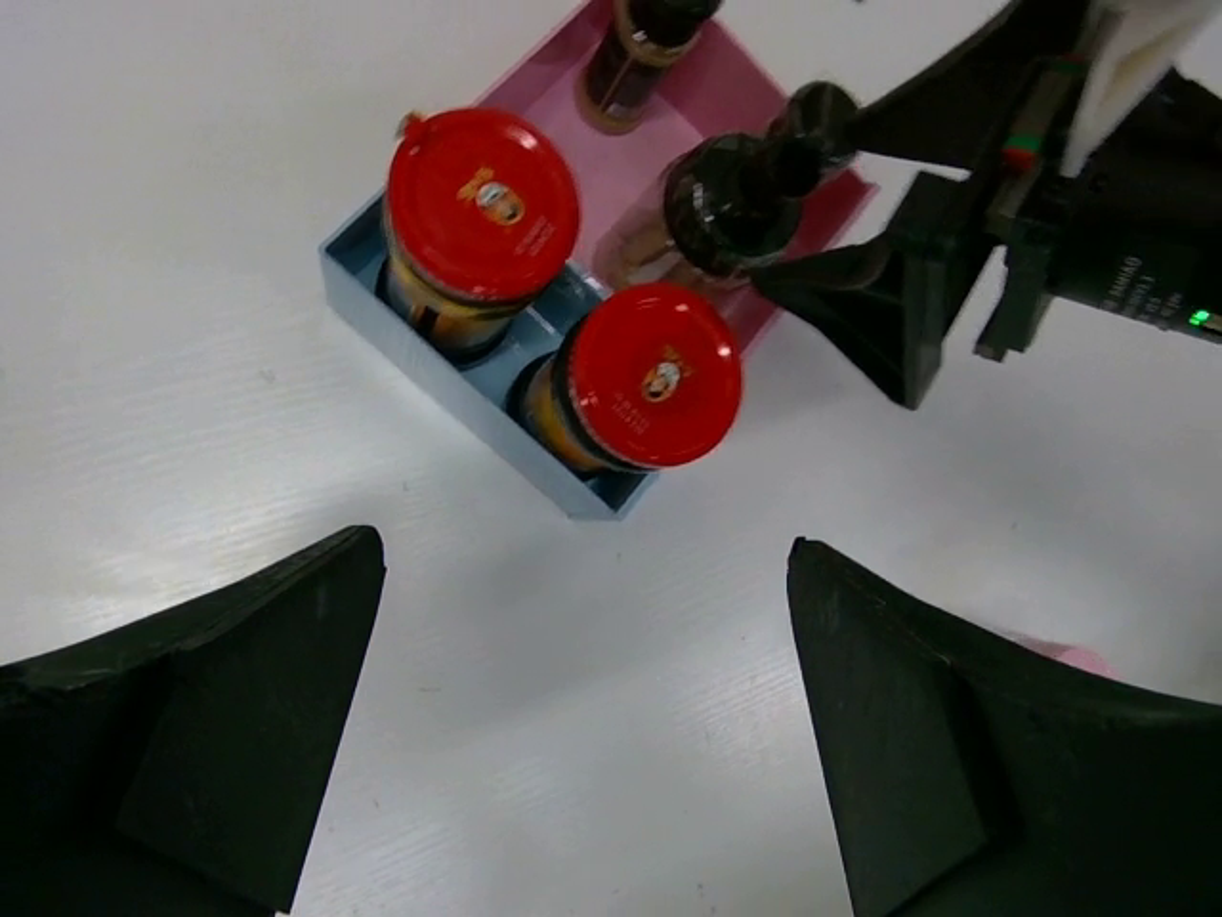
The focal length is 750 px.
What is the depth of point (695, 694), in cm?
40.6
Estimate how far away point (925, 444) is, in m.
0.469
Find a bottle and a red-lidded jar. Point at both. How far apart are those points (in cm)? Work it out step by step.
Bottle: pixel (652, 33), depth ~ 33.3 cm
Red-lidded jar: pixel (482, 209), depth ~ 24.7 cm
Difference across the image ~ 12.4 cm
Depth difference = 33.3 - 24.7 = 8.6 cm
Straight-line distance = sqrt(difference across the image**2 + depth difference**2) = sqrt(12.4**2 + 8.6**2) = 15.1 cm
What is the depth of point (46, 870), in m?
0.067
